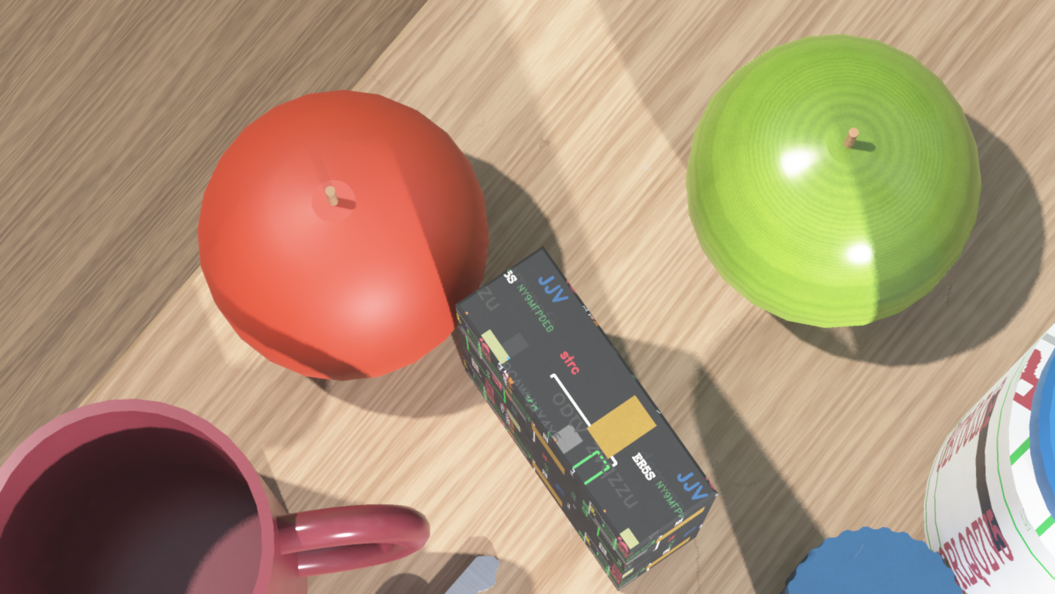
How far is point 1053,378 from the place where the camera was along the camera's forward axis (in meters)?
0.544

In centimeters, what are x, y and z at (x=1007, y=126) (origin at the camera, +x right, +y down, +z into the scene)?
(13.9, -4.9, 71.5)

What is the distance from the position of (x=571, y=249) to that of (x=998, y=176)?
12.5cm

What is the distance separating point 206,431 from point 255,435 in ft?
0.297

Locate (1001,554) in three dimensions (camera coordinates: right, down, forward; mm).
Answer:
(115, 62, 597)

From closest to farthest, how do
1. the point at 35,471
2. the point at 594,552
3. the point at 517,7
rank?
the point at 35,471 → the point at 594,552 → the point at 517,7

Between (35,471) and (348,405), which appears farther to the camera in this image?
(348,405)

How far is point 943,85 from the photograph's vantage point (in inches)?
26.04

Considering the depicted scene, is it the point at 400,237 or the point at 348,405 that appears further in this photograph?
the point at 348,405

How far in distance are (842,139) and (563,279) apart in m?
0.084

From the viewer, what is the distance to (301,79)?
1.357 meters

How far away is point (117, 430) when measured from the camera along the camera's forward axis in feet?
2.069

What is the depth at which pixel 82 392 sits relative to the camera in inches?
51.95

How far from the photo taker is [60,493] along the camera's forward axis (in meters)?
0.656

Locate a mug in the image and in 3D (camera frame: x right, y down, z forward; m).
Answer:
(170, 512), at (-0.099, 0.060, 0.687)

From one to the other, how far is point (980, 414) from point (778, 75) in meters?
0.106

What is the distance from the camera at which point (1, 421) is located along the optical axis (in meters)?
1.316

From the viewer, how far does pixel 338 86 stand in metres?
1.356
